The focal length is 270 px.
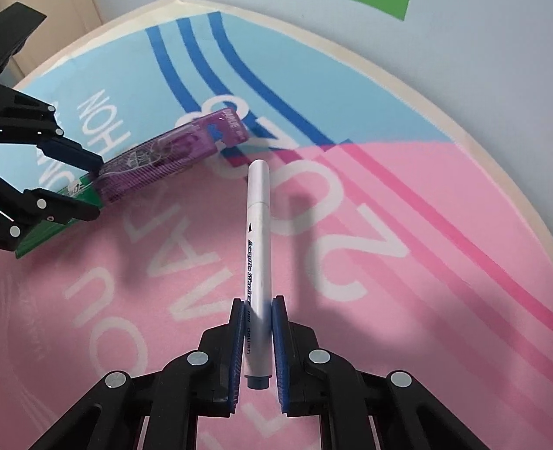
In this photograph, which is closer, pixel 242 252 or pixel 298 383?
pixel 298 383

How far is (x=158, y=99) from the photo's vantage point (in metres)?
0.25

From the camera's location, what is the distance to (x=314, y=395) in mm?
64

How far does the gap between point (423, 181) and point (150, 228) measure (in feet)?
0.73

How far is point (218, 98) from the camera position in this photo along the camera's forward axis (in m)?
0.25

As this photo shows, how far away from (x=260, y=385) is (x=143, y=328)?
9.0cm

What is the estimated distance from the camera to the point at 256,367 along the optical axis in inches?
4.34

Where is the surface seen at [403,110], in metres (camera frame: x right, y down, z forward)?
(0.138, -0.125, 0.246)

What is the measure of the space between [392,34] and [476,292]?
293 millimetres

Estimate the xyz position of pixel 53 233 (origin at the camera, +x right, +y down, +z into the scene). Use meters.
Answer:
(-0.197, 0.004, 0.177)

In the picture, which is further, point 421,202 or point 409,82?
point 409,82

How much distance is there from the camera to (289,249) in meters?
0.17

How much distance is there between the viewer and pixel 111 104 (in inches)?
10.22

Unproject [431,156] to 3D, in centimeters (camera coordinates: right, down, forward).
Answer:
(14.7, -6.6, 21.6)

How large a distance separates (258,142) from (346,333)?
0.16m

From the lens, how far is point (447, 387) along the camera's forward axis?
12.8 centimetres

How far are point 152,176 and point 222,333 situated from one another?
0.15 metres

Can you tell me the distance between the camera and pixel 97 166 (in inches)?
7.27

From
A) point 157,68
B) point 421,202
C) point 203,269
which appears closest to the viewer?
point 203,269

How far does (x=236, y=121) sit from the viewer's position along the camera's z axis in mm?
212

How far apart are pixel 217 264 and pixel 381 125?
195mm

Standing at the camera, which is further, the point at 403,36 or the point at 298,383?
the point at 403,36

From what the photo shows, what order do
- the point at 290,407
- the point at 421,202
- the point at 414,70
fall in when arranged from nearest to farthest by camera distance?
1. the point at 290,407
2. the point at 421,202
3. the point at 414,70
